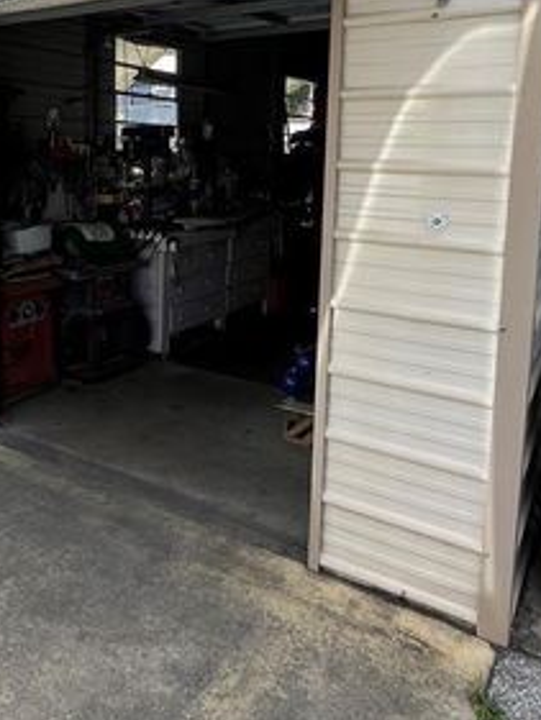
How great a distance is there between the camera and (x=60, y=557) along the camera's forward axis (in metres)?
3.10

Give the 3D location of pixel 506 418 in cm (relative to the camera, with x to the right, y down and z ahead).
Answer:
(78, 16, 263)

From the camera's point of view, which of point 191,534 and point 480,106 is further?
point 191,534

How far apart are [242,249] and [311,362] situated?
7.74 ft

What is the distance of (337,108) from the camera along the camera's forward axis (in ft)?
8.50

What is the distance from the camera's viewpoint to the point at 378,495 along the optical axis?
116 inches

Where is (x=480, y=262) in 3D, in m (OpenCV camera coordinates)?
(0.71, -0.36, 2.51)

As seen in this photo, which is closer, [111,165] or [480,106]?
[480,106]

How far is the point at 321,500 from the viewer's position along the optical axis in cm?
306

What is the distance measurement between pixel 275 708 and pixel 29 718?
0.76 meters

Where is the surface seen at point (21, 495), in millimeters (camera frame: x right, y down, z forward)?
(-1275, 657, 3555)

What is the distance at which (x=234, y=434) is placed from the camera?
4428 mm

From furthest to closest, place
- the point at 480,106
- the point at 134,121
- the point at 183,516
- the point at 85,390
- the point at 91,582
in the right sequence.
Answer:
1. the point at 134,121
2. the point at 85,390
3. the point at 183,516
4. the point at 91,582
5. the point at 480,106

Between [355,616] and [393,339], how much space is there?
1.05m

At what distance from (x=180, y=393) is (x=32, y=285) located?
1.30 m

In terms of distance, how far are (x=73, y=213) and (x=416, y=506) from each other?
3.62 metres

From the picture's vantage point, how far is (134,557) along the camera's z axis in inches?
124

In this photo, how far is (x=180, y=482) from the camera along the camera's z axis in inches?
150

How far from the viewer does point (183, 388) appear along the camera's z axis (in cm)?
513

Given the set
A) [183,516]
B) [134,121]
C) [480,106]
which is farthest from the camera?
[134,121]

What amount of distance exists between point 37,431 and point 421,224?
2780 mm

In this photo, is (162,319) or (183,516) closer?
(183,516)

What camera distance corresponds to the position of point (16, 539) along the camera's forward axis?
320cm
